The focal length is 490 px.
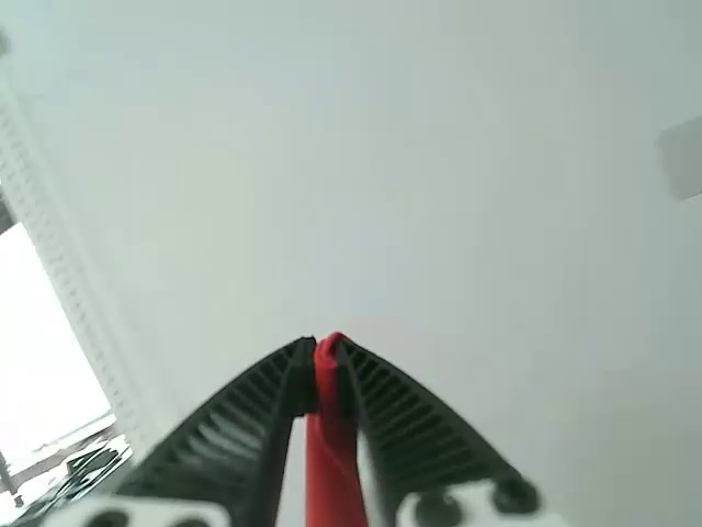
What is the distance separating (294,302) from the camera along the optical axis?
531 millimetres

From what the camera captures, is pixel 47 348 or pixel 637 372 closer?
pixel 637 372

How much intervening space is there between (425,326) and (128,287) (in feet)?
1.096

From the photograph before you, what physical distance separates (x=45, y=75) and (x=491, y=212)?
512 mm

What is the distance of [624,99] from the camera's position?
0.457 meters

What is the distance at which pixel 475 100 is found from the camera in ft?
1.575

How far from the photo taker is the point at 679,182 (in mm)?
461

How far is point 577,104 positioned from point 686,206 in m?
0.138

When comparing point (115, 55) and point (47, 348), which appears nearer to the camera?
point (115, 55)

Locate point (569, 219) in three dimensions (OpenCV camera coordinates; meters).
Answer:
(0.211, -0.044, 0.475)

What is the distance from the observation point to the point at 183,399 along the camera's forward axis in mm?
562

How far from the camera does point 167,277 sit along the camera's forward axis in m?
0.554

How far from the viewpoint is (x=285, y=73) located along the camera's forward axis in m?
0.510

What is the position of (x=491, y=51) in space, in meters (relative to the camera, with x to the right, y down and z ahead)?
(0.136, -0.203, 0.473)

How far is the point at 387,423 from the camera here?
0.096 metres

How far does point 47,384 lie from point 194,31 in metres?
0.627

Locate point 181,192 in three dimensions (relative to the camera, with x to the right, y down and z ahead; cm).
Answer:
(-18.3, -7.9, 54.2)

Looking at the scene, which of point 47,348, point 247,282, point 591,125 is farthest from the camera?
point 47,348

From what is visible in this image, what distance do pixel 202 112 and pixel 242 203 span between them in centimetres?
10.5

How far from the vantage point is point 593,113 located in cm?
46.3

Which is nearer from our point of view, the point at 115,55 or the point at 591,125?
the point at 591,125

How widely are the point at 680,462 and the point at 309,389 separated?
51.3cm

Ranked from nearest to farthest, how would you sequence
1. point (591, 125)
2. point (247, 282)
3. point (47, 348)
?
point (591, 125), point (247, 282), point (47, 348)
